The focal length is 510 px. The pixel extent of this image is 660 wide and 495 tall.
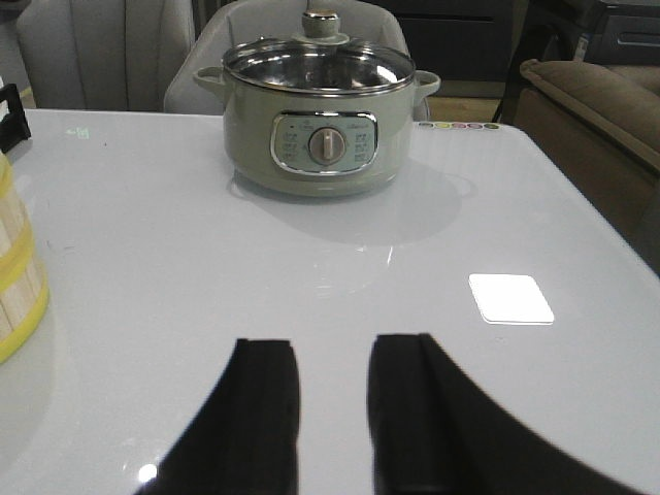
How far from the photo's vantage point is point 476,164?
74.4cm

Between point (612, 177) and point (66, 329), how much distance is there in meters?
1.20

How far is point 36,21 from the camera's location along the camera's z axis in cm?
130.5

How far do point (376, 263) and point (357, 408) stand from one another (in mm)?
182

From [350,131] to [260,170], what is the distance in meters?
0.12

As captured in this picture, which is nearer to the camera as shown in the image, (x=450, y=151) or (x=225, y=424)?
(x=225, y=424)

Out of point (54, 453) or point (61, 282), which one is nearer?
point (54, 453)

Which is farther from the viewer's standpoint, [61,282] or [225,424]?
[61,282]

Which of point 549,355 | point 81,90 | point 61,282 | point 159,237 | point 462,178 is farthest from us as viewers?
point 81,90

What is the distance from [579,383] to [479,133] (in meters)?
0.53

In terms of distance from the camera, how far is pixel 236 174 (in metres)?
0.68

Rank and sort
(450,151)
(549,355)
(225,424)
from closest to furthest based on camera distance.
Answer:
(225,424) → (549,355) → (450,151)

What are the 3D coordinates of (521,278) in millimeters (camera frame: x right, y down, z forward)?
(196, 44, 513)

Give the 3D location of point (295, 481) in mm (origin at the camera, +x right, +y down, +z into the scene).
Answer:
(-5, 36, 76)

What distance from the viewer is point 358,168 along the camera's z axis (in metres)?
0.58

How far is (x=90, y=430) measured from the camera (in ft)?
1.15

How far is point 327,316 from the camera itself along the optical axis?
44.9 cm

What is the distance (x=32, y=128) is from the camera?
2.533ft

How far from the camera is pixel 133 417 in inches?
14.15

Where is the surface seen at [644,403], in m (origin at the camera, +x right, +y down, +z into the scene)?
(0.241, 0.128, 0.390)

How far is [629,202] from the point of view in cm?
114.9

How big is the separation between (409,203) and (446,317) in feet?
0.70

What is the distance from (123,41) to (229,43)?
2.008ft
